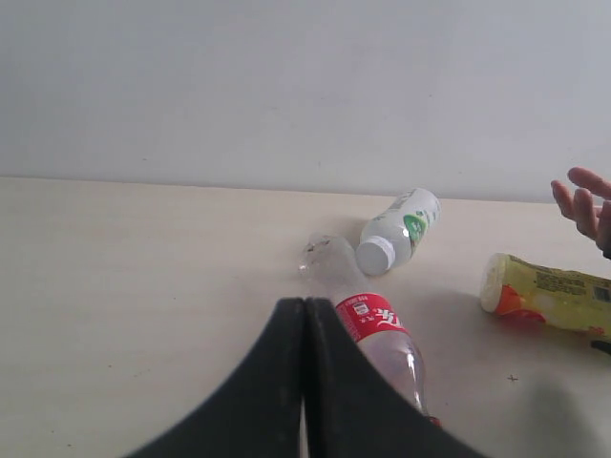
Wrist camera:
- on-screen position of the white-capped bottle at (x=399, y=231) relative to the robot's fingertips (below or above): above
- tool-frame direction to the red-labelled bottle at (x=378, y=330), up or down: down
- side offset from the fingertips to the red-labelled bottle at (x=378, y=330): right 2.2 in
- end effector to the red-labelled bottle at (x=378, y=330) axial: 8.1 in
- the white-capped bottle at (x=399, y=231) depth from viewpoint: 21.0 in
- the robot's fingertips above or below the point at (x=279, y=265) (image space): below
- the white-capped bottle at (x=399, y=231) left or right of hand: right
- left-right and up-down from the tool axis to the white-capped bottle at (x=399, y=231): right 4.2 in; down 5.5 in
